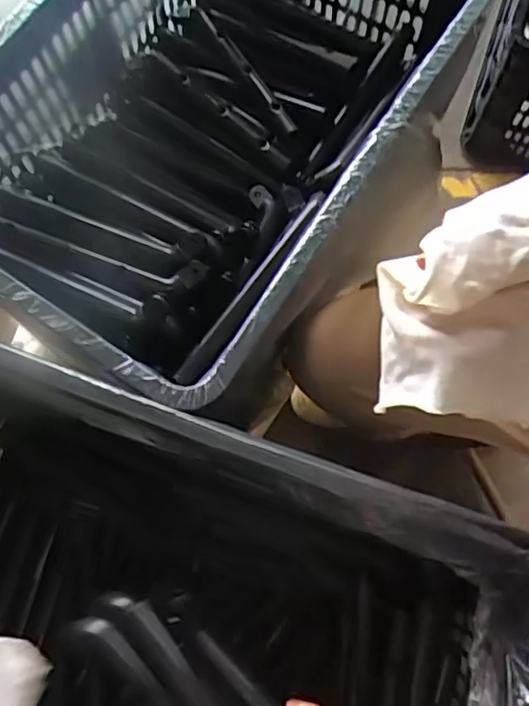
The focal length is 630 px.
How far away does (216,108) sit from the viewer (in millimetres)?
700

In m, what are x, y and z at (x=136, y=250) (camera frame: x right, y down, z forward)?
(-0.127, -0.102, 0.611)

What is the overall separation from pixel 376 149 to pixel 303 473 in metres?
0.271

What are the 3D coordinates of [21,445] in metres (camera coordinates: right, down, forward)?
(-0.275, 0.104, 0.707)

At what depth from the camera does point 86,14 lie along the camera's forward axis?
2.054ft

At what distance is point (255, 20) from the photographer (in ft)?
2.441

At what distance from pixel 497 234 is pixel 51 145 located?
52.1 centimetres

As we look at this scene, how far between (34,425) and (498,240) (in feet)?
1.800

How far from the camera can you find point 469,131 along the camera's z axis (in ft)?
3.766

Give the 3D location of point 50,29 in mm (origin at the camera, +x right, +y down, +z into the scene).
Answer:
(-216, -326, 602)

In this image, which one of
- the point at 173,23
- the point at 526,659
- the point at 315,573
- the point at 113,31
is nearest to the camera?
the point at 526,659

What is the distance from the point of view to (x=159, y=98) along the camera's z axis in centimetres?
72.2

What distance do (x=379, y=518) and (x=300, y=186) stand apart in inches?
13.71

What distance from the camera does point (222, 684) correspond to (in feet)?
1.528

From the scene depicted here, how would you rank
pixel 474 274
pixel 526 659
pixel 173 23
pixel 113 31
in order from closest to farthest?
pixel 474 274, pixel 526 659, pixel 113 31, pixel 173 23

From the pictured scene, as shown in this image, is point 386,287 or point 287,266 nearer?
point 386,287

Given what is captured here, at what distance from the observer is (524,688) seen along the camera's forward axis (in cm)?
41.8

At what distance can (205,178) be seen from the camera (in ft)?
2.333

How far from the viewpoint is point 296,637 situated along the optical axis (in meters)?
0.620

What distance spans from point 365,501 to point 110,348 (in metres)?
0.218

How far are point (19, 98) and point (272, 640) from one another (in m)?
0.597

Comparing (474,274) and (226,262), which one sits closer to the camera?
(474,274)

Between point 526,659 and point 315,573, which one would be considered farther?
point 315,573
